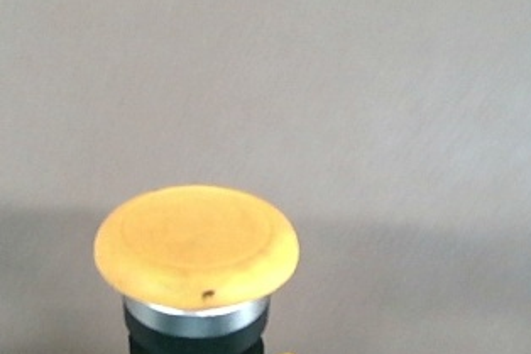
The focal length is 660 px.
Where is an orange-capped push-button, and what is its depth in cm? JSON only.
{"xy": [190, 249], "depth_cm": 12.4}
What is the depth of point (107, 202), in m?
0.226
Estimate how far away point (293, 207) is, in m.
0.233
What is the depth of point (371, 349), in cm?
23.9
